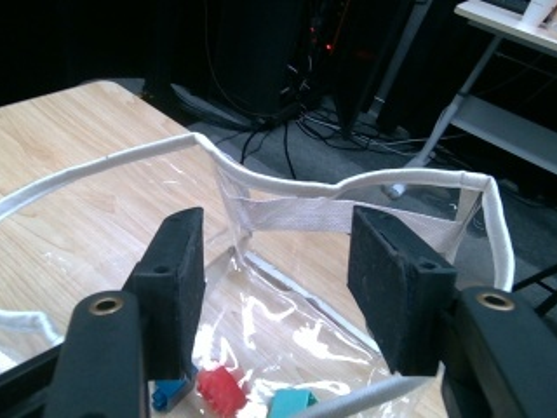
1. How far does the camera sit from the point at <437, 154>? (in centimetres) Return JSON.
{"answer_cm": 202.3}
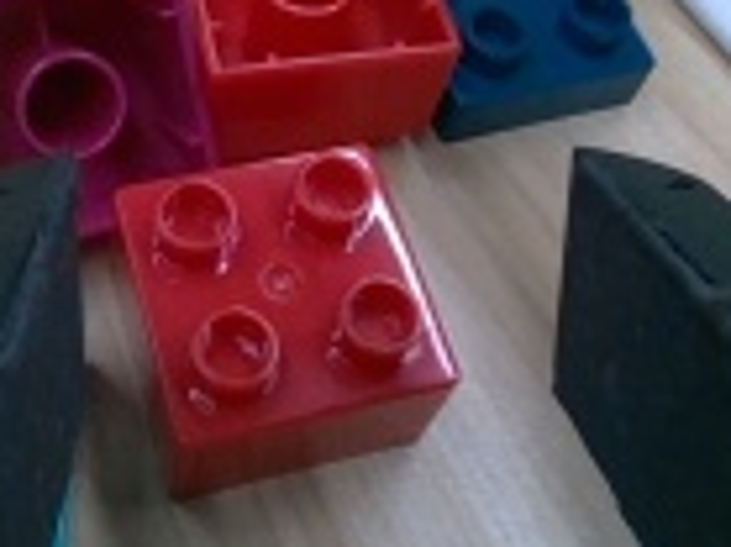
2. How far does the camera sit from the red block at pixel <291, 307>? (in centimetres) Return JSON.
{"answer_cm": 12.5}
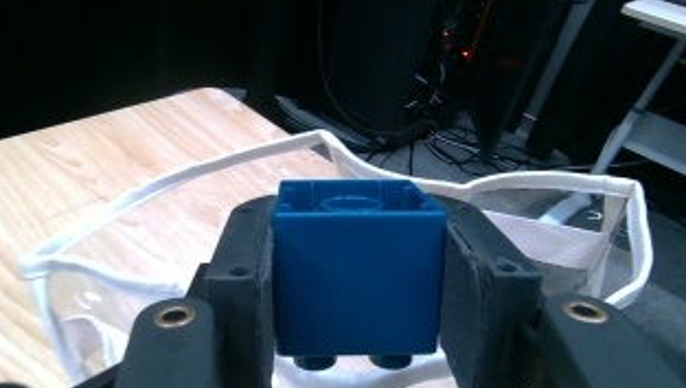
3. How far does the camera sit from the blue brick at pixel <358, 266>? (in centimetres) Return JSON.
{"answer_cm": 9.0}
